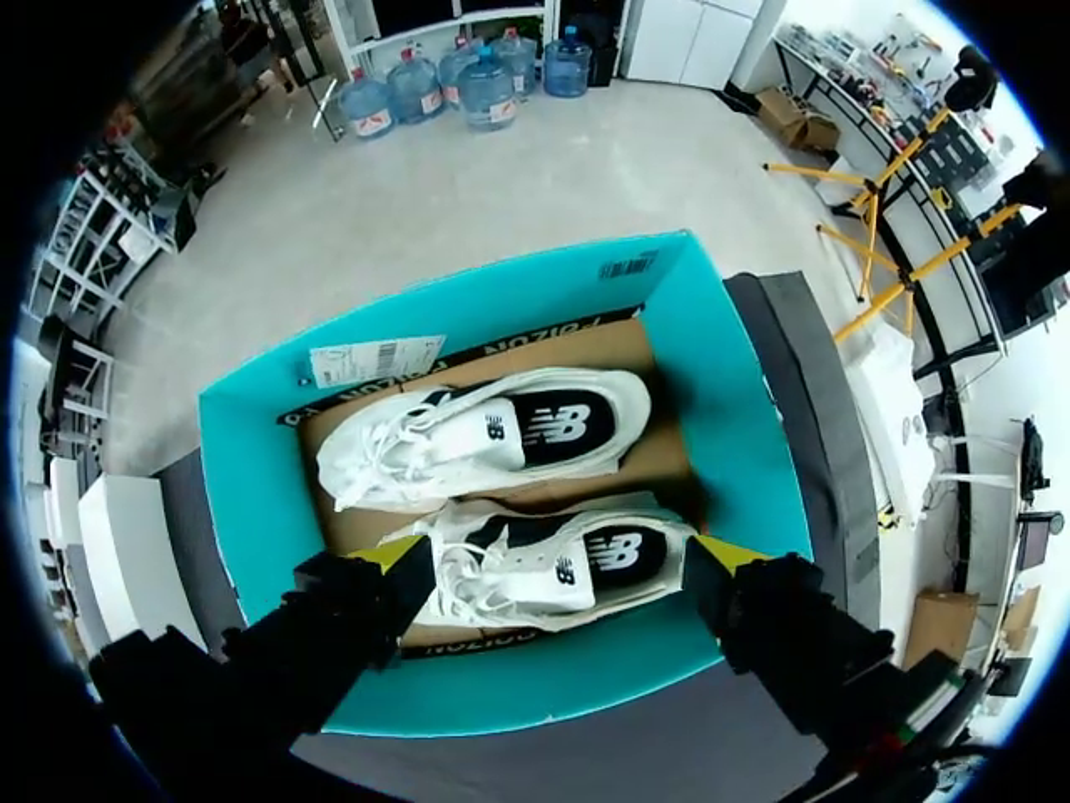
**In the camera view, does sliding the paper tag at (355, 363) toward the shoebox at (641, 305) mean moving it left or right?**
Right

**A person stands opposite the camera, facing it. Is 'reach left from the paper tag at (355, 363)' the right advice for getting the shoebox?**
Yes

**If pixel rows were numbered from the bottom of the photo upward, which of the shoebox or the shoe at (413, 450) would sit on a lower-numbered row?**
The shoe

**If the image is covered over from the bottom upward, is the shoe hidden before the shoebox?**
Yes

